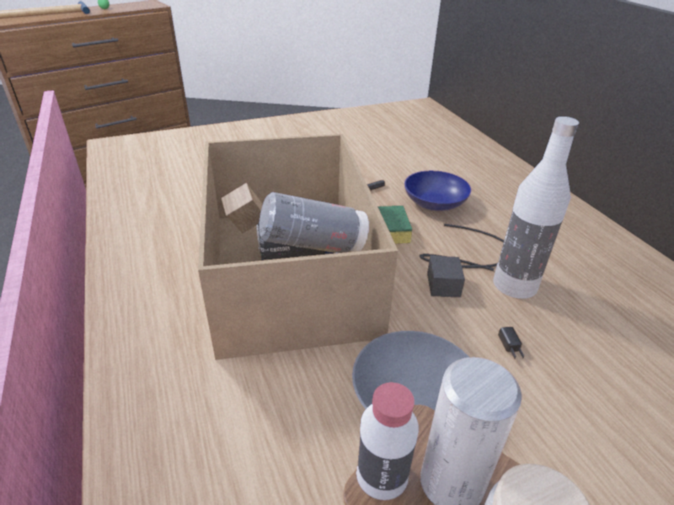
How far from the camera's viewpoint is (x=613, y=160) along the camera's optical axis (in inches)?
39.81

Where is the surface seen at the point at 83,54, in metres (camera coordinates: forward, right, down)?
(1.835, -0.939, -0.736)

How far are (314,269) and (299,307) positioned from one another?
6.9 cm

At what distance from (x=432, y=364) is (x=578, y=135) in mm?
680

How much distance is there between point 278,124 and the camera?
4.610 feet

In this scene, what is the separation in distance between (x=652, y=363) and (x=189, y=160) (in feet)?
3.417

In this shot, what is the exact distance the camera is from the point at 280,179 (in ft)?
3.230

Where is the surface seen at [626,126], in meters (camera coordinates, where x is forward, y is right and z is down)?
(0.969, 0.567, -0.247)

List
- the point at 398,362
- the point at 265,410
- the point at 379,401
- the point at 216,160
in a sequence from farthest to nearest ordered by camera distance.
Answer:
the point at 216,160
the point at 398,362
the point at 265,410
the point at 379,401

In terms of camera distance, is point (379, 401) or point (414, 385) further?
point (414, 385)

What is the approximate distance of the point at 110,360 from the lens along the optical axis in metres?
0.717

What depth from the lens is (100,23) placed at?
1.819 meters

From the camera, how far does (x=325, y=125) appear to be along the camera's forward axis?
4.619 ft

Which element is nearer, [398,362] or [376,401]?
[376,401]

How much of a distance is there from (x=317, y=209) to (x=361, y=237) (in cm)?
7.8

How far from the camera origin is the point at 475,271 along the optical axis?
899 millimetres

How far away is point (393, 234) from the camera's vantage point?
94.5 cm
